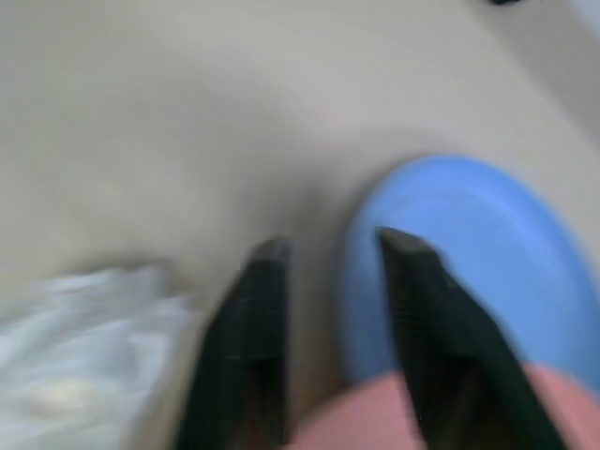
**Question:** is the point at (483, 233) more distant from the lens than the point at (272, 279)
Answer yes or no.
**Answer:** Yes

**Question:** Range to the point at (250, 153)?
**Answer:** Around 19.6 cm

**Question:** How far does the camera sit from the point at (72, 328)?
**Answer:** Around 12.5 cm

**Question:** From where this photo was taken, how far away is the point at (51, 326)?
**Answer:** Around 12.6 cm

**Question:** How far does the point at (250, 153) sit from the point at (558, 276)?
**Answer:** Around 21.9 cm

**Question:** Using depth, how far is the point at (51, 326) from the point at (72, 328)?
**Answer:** Around 0.8 cm

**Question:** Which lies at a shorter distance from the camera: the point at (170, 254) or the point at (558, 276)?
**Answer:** The point at (170, 254)

